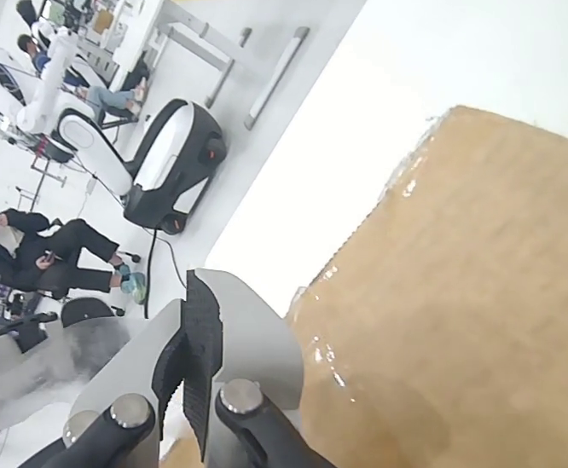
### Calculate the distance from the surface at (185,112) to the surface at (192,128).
119 mm.

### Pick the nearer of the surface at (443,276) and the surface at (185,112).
The surface at (443,276).

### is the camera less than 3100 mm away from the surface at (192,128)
Yep.

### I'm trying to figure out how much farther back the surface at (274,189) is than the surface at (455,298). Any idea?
407 mm.

